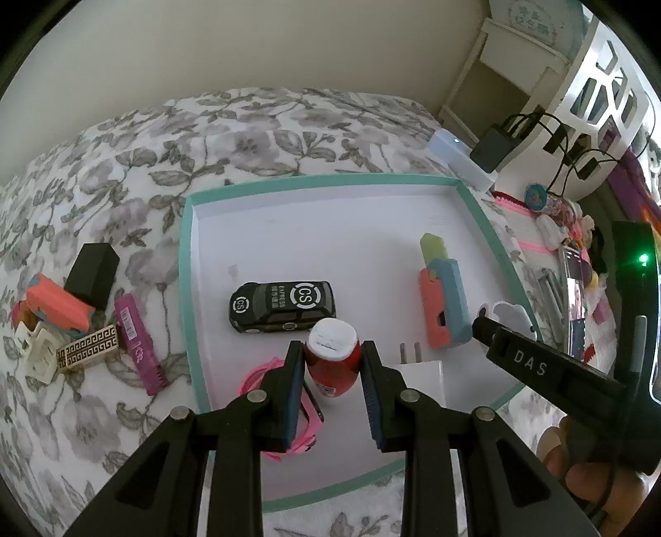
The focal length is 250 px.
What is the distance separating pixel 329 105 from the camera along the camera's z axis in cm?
32.8

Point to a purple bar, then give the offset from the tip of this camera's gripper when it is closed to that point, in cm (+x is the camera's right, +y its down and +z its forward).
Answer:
(138, 343), offset (-13.8, 0.8, 1.1)

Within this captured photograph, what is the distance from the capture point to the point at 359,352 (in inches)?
4.33

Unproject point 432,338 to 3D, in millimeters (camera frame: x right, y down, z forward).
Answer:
(82, 43, 186)

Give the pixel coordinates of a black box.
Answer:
(93,271)

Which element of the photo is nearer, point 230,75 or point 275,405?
point 275,405

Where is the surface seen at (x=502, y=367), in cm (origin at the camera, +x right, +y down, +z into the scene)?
(9.0, 4.4, 10.5)

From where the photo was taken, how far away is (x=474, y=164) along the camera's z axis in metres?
0.294

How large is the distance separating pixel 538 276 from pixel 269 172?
374 mm

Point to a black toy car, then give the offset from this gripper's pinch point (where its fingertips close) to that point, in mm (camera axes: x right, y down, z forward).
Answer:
(283, 305), offset (-28, -21, 24)

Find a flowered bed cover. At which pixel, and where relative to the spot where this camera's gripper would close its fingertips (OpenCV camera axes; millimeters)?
(247,123), offset (-108, -246, 144)

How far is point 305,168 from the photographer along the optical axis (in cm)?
25.3

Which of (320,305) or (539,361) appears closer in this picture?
(539,361)

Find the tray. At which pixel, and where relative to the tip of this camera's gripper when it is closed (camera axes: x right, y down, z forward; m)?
(188, 264), offset (-0.100, -0.049, 0.030)

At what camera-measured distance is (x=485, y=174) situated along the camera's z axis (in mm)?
291

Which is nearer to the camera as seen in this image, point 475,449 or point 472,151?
point 475,449

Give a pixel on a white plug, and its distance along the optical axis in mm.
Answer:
(421, 369), 154 mm

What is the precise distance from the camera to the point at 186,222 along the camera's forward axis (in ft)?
0.555

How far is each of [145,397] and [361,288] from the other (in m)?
0.189

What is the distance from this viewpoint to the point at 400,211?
0.247 metres

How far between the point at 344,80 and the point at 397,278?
42.4 centimetres

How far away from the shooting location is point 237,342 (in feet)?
0.544

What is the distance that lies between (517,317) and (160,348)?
281 millimetres
